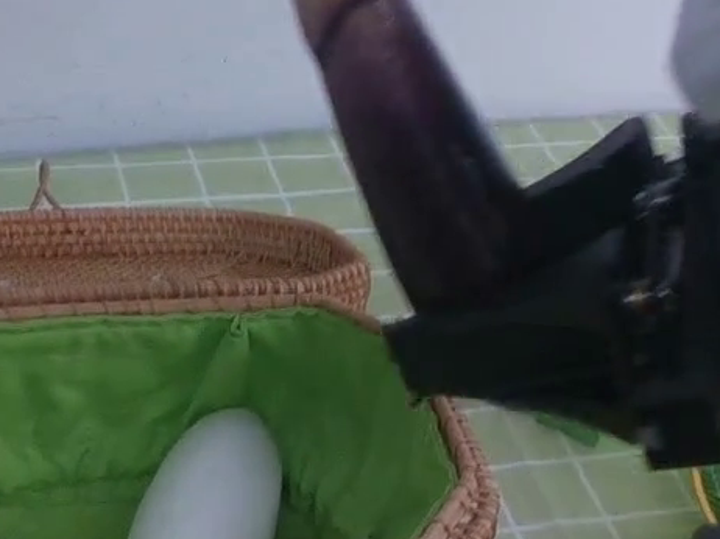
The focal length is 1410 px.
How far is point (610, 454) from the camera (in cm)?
72.5
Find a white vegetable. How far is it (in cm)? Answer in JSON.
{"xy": [206, 519], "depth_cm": 55.8}
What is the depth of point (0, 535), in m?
0.58
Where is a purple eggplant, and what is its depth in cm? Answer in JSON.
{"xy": [441, 192], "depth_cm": 40.6}
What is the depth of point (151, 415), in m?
0.60
